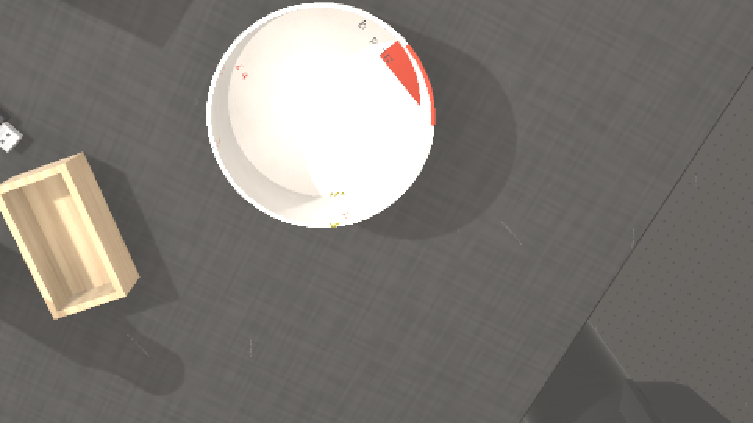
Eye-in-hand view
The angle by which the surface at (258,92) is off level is 0 degrees.
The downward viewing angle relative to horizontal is 71 degrees.
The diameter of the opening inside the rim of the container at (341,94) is 10.4 centimetres.
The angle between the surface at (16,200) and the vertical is 0 degrees.
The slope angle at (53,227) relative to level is 0 degrees.
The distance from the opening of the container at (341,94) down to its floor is 4.3 centimetres.
